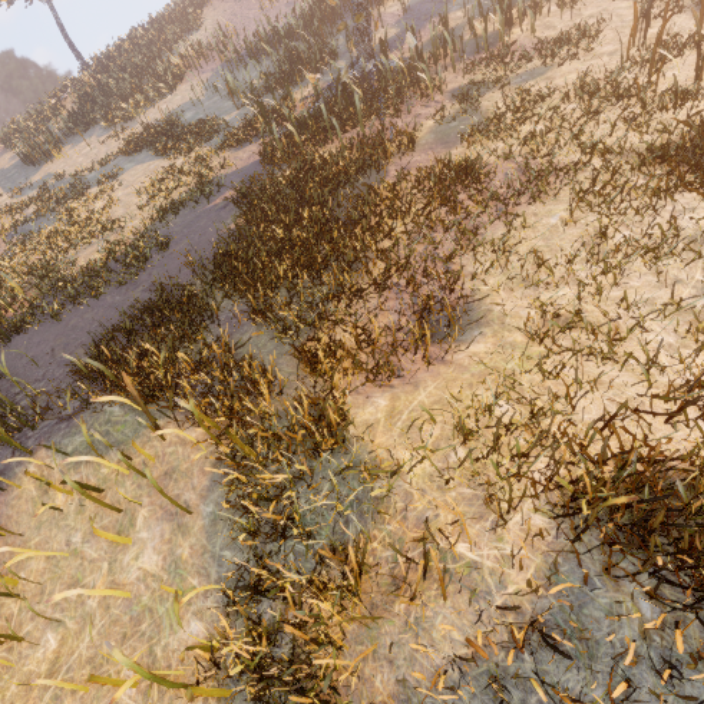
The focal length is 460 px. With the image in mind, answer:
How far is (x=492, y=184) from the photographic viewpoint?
8.84 meters

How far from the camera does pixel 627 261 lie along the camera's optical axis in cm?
638

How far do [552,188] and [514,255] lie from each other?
1.33 meters

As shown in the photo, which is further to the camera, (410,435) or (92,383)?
(92,383)

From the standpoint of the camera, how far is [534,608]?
347cm

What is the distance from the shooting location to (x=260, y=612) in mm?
4665

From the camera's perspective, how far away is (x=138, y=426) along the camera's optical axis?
22.1 feet

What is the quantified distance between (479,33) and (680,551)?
16.0 meters

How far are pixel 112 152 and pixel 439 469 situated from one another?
22.9 metres

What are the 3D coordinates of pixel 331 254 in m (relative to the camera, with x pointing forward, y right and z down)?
(8.57, -0.40, -1.76)

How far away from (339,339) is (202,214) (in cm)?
733

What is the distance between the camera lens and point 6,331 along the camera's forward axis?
33.9ft

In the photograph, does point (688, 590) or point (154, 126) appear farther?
point (154, 126)

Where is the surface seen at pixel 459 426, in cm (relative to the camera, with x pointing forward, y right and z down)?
(480, 109, 78)

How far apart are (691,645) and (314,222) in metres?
8.30

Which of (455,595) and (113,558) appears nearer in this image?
(455,595)

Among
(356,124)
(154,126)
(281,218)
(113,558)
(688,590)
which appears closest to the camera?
(688,590)

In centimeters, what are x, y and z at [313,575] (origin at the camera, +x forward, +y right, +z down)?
(436, -39, 222)

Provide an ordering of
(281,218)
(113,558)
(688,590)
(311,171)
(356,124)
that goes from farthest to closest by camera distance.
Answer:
(356,124)
(311,171)
(281,218)
(113,558)
(688,590)

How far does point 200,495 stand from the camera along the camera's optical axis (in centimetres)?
577

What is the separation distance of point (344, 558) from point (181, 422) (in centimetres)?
337

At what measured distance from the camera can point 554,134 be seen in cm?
947

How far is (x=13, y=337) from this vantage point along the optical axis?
10335 millimetres
